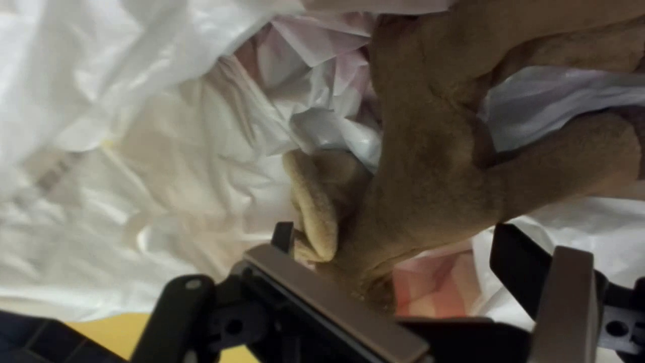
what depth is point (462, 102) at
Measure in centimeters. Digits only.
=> 14.4
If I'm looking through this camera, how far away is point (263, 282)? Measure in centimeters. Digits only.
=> 10.9
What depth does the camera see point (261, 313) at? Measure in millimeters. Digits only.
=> 110
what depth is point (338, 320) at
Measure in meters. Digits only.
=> 0.084
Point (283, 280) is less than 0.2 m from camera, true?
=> yes
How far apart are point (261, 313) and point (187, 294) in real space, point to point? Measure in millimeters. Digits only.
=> 23
